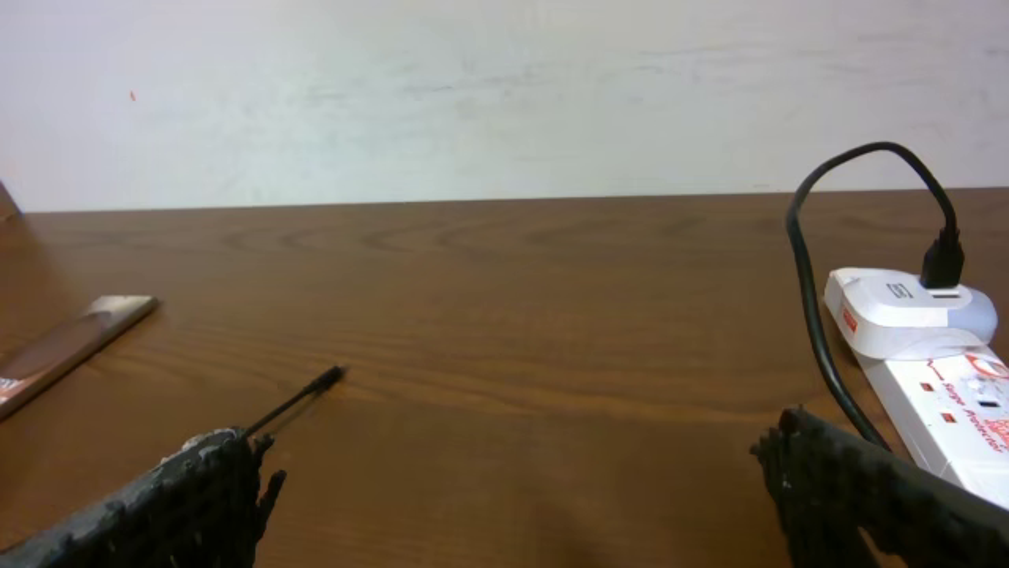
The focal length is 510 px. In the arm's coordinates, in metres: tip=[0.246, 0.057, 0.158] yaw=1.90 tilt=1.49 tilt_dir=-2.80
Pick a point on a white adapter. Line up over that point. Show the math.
White adapter: at (916, 330)
Where the gripper would land: below the image
Offset right in the image ≈ 0.224 m
Offset up in the image ≈ 0.176 m
Image right, in the arm's axes = (cos(yaw), sin(yaw)) = (cos(1.90), sin(1.90)) = (-0.323, 0.946)
Image up, in the arm's axes = (-sin(yaw), cos(yaw)) = (-0.946, -0.323)
Move = offset right × image right + offset up × image up = 0.224 × (-0.323, 0.946) + 0.176 × (-0.946, -0.323) = (-0.239, 0.155) m
Target = tip + move = (0.246, 0.057) + (-0.239, 0.155) = (0.007, 0.212) m
Length of the move = √((-0.239)² + 0.155²) = 0.285 m
Lined up already (within 0.02 m)? 0.285 ≥ 0.02, so no
